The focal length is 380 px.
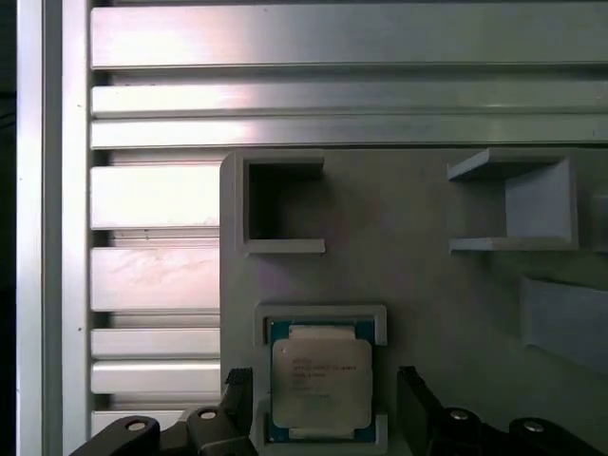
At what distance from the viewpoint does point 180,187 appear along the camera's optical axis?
0.606 feet

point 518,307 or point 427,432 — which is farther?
point 518,307

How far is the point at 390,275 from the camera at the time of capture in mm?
176

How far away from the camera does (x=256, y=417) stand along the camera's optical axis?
165 mm

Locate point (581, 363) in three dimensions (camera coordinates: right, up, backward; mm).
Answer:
(106, -50, -142)

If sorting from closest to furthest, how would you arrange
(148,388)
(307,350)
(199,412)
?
(199,412), (307,350), (148,388)

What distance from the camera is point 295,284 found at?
17.6 centimetres

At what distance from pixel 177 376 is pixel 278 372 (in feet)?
0.185

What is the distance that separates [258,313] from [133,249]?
0.072 metres

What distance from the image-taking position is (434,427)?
10.7cm

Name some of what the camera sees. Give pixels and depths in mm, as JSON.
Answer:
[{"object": "chip", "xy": [322, 385], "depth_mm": 160}]

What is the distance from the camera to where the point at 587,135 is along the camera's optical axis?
18.5 cm

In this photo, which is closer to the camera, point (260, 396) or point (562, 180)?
point (562, 180)

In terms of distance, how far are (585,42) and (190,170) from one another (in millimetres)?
206

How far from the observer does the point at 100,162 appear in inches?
7.41

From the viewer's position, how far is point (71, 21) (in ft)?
0.610

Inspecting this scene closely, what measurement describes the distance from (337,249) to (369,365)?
5.3cm

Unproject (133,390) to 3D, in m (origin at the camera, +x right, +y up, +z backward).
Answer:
(-0.082, -0.078, -0.182)
